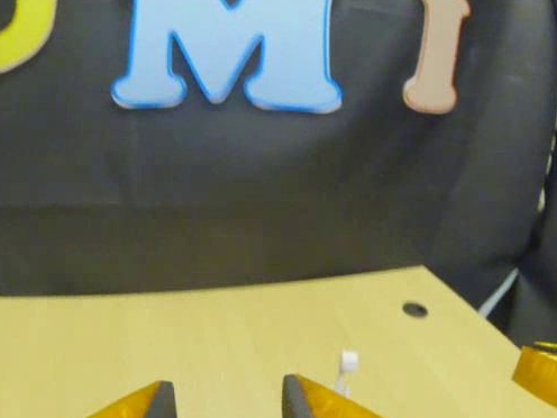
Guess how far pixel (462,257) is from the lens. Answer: Relative to the camera, pixel (462,257) sits at a depth of 80.6 centimeters.
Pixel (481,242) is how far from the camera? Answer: The z-distance from the camera to pixel (481,242) is 80.1 centimeters.
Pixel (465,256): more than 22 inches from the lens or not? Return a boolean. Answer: True
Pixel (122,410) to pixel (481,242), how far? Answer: The real-world distance between pixel (122,410) and pixel (481,242) is approximately 90.2 centimeters.
